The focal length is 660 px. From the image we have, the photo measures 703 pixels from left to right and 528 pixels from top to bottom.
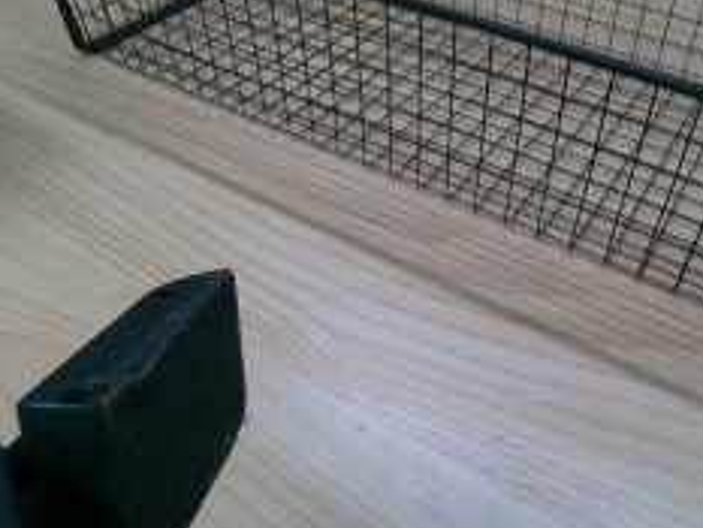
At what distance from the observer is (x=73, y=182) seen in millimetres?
285

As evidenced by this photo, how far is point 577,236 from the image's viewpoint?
0.239m

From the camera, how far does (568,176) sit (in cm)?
26.4

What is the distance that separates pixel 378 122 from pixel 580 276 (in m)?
0.121

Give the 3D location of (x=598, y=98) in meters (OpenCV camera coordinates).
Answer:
(0.119, -0.080, 0.305)

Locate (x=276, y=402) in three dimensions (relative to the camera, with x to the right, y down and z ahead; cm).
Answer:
(-2.2, 4.2, 20.2)

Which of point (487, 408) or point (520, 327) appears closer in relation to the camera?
point (487, 408)

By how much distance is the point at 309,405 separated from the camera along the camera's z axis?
20.0 centimetres

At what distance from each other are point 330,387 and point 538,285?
0.081 metres

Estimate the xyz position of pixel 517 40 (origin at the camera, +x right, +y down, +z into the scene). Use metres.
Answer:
(0.049, -0.066, 0.190)

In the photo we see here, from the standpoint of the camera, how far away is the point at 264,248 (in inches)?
9.81

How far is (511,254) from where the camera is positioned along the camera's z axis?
0.777ft

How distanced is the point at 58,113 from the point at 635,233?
0.260 meters

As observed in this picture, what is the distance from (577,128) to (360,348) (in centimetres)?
15.0

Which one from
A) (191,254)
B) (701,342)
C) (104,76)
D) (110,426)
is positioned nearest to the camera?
(110,426)

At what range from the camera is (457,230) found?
24.8cm

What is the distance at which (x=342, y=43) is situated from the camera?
13.88 inches

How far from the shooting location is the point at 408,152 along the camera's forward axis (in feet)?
0.931

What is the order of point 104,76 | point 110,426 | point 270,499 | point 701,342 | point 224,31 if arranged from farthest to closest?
point 224,31
point 104,76
point 701,342
point 270,499
point 110,426

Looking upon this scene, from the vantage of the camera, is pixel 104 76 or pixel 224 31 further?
pixel 224 31

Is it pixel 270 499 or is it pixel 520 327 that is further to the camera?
pixel 520 327

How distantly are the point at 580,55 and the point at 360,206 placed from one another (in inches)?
4.23

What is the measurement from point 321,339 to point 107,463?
15.3 cm
